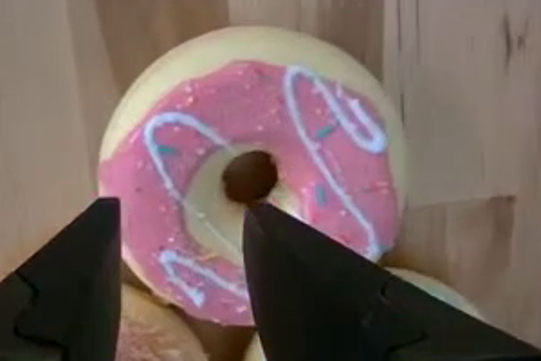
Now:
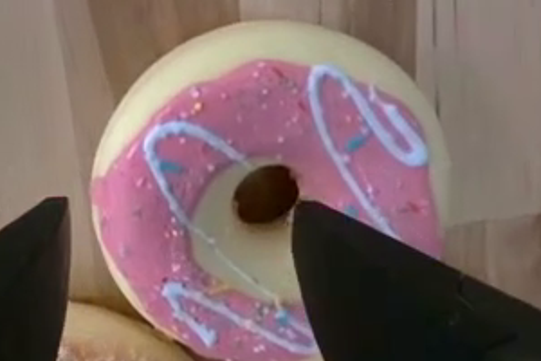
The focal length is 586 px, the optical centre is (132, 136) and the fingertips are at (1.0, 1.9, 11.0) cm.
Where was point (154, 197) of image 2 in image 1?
[152, 177]
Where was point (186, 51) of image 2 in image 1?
[181, 52]
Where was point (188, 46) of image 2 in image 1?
[183, 47]
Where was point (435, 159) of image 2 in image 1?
[394, 147]
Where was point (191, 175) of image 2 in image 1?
[184, 158]
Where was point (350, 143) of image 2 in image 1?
[321, 132]
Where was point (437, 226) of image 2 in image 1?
[397, 205]
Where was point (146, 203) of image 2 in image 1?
[146, 181]
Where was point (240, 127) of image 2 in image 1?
[226, 117]
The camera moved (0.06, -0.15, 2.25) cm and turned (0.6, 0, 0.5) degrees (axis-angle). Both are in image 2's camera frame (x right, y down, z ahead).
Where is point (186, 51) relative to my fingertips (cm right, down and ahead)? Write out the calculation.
In image 1: (181, 52)
Lens distortion: small
With the camera's turn undone = (181, 52) rotated by (-0.6, 0, -0.5) degrees = (180, 58)
Shift in y = 58 - 51 = 7 px, too small to triangulate
Depth ≈ 13.4 cm
Right of the camera = (x - centre x) × depth / focal length = (186 - 132) × 13.4 / 586 = 1.2 cm
Down from the camera = (y - centre y) × depth / focal length = (51 - 136) × 13.4 / 586 = -1.9 cm
From the fingertips = (right, down, depth) - fingertips = (1.2, -1.9, 13.4) - (1.0, 1.9, 11.0) = (0.2, -3.8, 2.4) cm
Is that point where the fingertips would close? no
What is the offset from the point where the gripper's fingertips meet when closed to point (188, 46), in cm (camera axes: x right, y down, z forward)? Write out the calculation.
In image 1: (183, 47)
Lens distortion: small
With the camera's turn undone = (183, 47) rotated by (-0.6, 0, -0.5) degrees = (182, 53)
Shift in y = 53 - 46 = 7 px, too small to triangulate
Depth ≈ 13.5 cm
Right of the camera = (x - centre x) × depth / focal length = (188 - 132) × 13.5 / 586 = 1.3 cm
Down from the camera = (y - centre y) × depth / focal length = (46 - 136) × 13.5 / 586 = -2.1 cm
From the fingertips = (right, down, depth) - fingertips = (1.3, -2.1, 13.5) - (1.0, 1.9, 11.0) = (0.3, -4.0, 2.5) cm
Is that point where the fingertips would close? no
